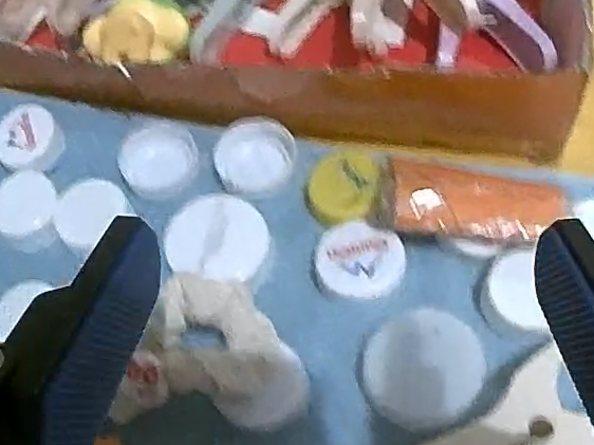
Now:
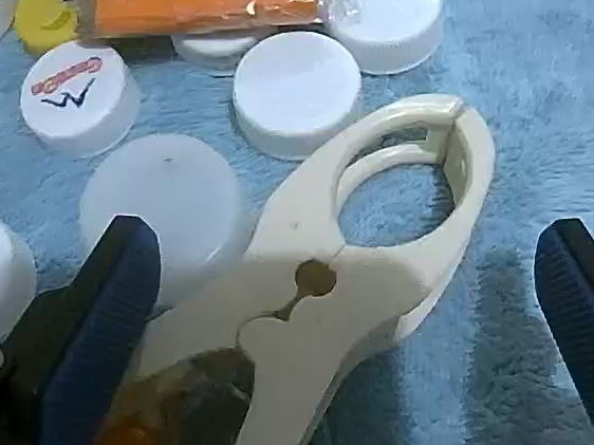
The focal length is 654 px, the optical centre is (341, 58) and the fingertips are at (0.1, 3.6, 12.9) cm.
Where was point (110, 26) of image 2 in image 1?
[405, 224]
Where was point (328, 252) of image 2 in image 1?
[550, 413]
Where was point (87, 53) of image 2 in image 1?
[375, 234]
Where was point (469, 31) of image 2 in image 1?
out of view
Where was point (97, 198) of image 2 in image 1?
[381, 352]
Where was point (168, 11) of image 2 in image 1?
[451, 220]
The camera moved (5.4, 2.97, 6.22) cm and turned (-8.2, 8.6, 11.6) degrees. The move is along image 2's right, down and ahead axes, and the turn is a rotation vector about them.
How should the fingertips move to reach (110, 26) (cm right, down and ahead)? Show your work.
Same point in image 1: (405, 224)
Lens distortion: small
Corrected for the turn = (405, 224) rotated by (8.2, -8.6, -11.6) degrees = (329, 121)
Disparity in x = 329 - 110 = 219 px
Pixels from centre = 329 - 341 = -12 px
Depth = (focal length · move right - pixels from centre · move ahead) / disparity = (654 · 5.4 - (-12) · 6.22) / 219 = (3531.6 - (-74.64)) / 219 = 3606.24 / 219 = 16.5 cm
Right of the camera ≈ -6.1 cm
Down from the camera ≈ -0.8 cm
Offset = (right, down, depth) - fingertips = (-6.1, -0.8, 16.5) - (0.1, 3.6, 12.9) = (-6.2, -4.4, 3.6) cm
If I closed now, would that point be between the fingertips? no
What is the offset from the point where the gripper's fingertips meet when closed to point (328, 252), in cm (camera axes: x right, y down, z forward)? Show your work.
Same point in image 1: (550, 413)
Lens distortion: too large to triangulate
Depth by eye ≈ 11.9 cm
Right of the camera = (x - centre x) · depth / focal length = (328 - 341) · 11.9 / 654 = -0.2 cm
Down from the camera = (y - centre y) · depth / focal length = (252 - 58) · 11.9 / 654 = 3.5 cm
Offset = (right, down, depth) - fingertips = (-0.2, 3.5, 11.9) - (0.1, 3.6, 12.9) = (-0.3, -0.1, -1.0) cm
If I closed now, would that point be between the fingertips? yes
